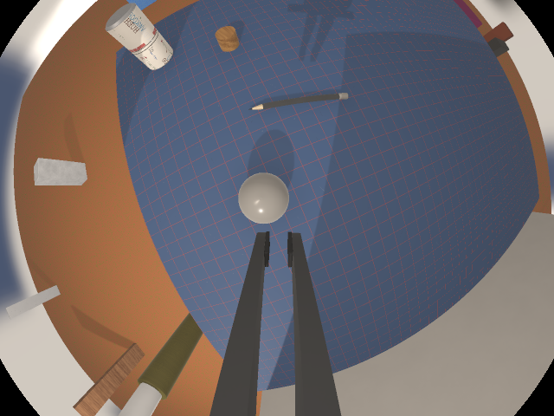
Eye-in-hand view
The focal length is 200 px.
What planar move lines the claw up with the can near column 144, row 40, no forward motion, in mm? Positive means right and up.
-193, +186
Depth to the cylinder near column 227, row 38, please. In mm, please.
201
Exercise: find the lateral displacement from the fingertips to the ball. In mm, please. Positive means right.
-15
